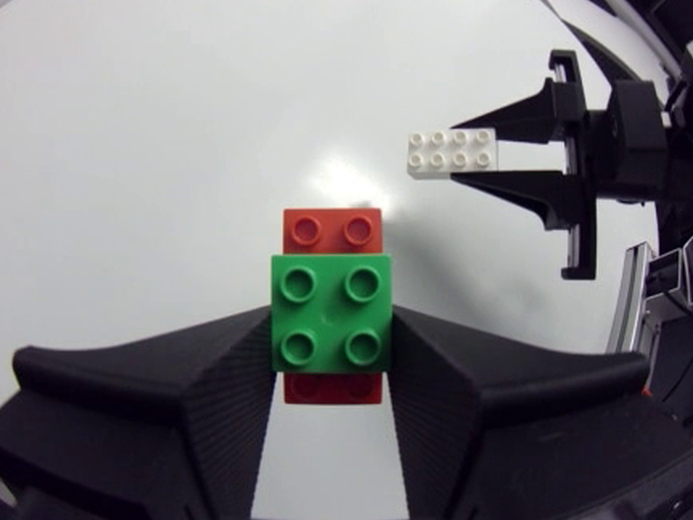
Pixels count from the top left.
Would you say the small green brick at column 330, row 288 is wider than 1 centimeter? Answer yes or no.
Yes.
